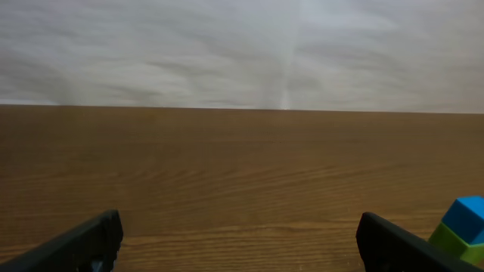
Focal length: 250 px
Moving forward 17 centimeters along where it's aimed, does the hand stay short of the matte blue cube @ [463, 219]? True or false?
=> false
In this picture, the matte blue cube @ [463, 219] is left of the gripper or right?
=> That's right.
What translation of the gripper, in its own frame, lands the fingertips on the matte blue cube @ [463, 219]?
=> Shift 19.1 centimeters right, 8.4 centimeters down and 9.9 centimeters forward.
